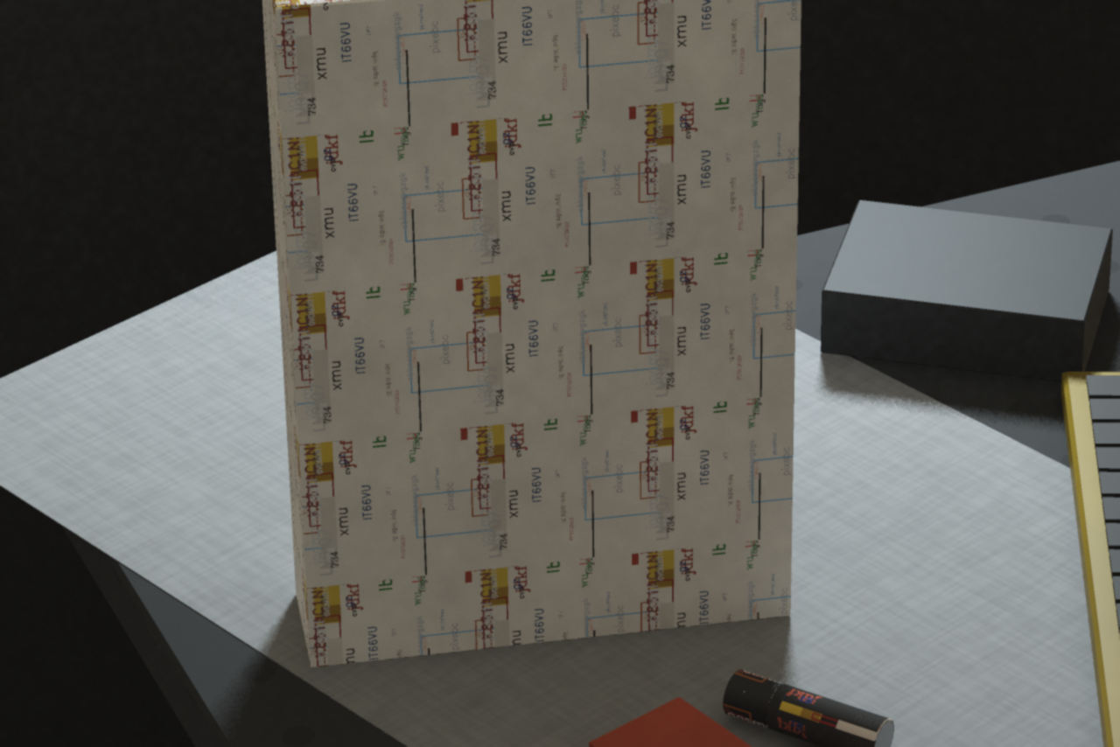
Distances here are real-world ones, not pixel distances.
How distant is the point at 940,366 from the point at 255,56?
47.6 centimetres

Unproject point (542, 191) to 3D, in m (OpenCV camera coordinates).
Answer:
(-0.006, -0.068, 1.599)

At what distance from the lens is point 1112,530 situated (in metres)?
1.739

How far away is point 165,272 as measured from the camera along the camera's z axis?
223.4cm

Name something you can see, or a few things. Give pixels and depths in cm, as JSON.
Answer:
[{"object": "box", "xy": [966, 290], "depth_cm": 187.1}]

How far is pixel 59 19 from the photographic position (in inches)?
84.13

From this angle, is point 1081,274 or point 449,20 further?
point 1081,274

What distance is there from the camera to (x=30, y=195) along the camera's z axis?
2179 millimetres

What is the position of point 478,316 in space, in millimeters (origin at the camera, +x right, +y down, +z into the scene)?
(-31, -22, 1622)

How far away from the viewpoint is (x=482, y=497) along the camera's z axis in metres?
1.665

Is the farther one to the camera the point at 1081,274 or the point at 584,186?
the point at 1081,274

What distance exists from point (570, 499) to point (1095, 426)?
0.259m

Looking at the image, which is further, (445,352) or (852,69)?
(852,69)

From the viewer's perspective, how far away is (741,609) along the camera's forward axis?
1.713m

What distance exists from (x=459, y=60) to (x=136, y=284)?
27.33 inches

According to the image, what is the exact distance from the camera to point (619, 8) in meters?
1.564

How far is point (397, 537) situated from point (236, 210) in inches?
23.37

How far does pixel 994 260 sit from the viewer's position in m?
1.893
